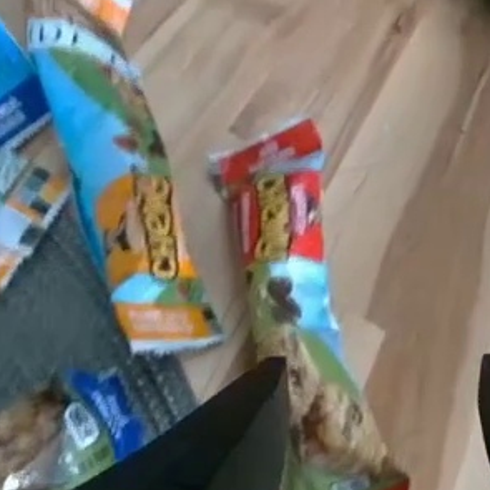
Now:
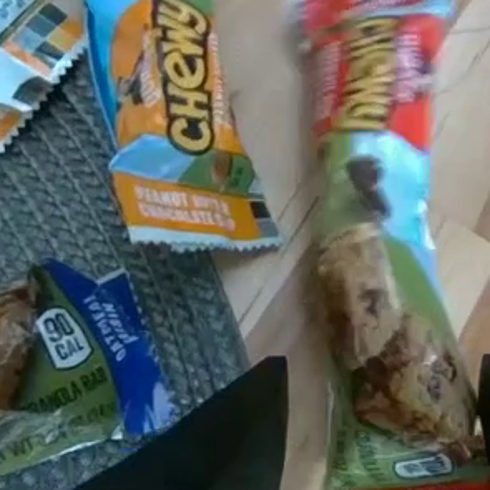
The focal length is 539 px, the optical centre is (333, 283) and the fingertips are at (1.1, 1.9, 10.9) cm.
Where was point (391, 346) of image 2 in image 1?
[314, 406]
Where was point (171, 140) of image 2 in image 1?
[152, 275]
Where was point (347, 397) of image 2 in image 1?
[291, 447]
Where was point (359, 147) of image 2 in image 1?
[273, 271]
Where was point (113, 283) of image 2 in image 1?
[111, 379]
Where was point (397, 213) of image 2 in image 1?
[306, 312]
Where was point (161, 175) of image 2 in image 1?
[145, 299]
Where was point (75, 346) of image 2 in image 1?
[89, 430]
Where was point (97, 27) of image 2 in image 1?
[83, 191]
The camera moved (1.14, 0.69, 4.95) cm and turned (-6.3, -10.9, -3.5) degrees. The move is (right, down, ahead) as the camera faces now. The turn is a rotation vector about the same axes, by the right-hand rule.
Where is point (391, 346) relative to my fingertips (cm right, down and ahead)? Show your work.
In image 1: (314, 406)
Lens distortion: small
With the camera's turn undone = (314, 406) rotated by (6.3, 10.9, 3.5) degrees = (411, 347)
Disparity in x = 411 - 391 = 20 px
Pixels from centre = 411 - 333 = 78 px
Depth = (focal length * move right - pixels from centre * move ahead) / disparity = (539 * 1.14 - 78 * 4.95) / 20 = (614.46 - 386.1) / 20 = 228.36 / 20 = 11.4 cm
Right of the camera = (x - centre x) * depth / focal length = (391 - 333) * 11.4 / 539 = 1.2 cm
Down from the camera = (y - centre y) * depth / focal length = (346 - 283) * 11.4 / 539 = 1.3 cm
Offset = (right, down, depth) - fingertips = (1.2, 1.3, 11.4) - (1.1, 1.9, 10.9) = (0.1, -0.6, 0.5) cm
Would the fingertips close on that exact spot? maybe
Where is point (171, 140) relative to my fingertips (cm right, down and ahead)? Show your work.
In image 1: (152, 275)
Lens distortion: small
With the camera's turn undone = (152, 275) rotated by (6.3, 10.9, 3.5) degrees = (262, 209)
Disparity in x = 262 - 171 = 91 px
Pixels from centre = 262 - 333 = -71 px
Depth = (focal length * move right - pixels from centre * move ahead) / disparity = (539 * 1.14 - (-71) * 4.95) / 91 = (614.46 - (-351.45)) / 91 = 965.91 / 91 = 10.6 cm
Right of the camera = (x - centre x) * depth / focal length = (171 - 333) * 10.6 / 539 = -3.2 cm
Down from the camera = (y - centre y) * depth / focal length = (140 - 283) * 10.6 / 539 = -2.8 cm
Offset = (right, down, depth) - fingertips = (-3.2, -2.8, 10.6) - (1.1, 1.9, 10.9) = (-4.3, -4.7, -0.3) cm
Would the fingertips close on that exact spot? no
